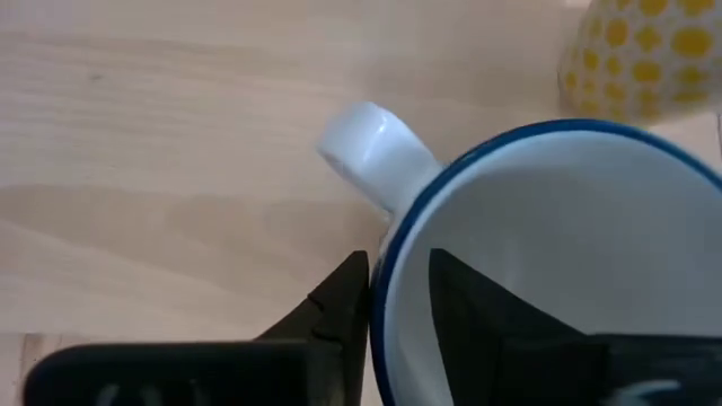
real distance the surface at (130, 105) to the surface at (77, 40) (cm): 5
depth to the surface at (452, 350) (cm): 8
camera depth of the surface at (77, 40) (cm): 20
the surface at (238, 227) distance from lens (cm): 18
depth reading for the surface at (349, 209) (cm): 19
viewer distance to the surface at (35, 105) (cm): 19
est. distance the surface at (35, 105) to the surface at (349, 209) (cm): 17
